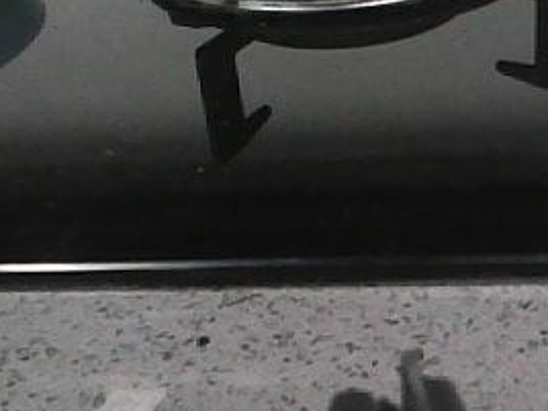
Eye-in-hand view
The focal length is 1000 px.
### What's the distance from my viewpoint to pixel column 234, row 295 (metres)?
0.23 metres

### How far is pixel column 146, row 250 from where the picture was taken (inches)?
10 inches

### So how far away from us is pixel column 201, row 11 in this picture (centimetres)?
37 centimetres

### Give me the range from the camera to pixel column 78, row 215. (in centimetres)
26 centimetres

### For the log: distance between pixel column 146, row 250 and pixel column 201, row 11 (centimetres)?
15 centimetres

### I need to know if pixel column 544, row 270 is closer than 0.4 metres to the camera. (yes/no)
Yes

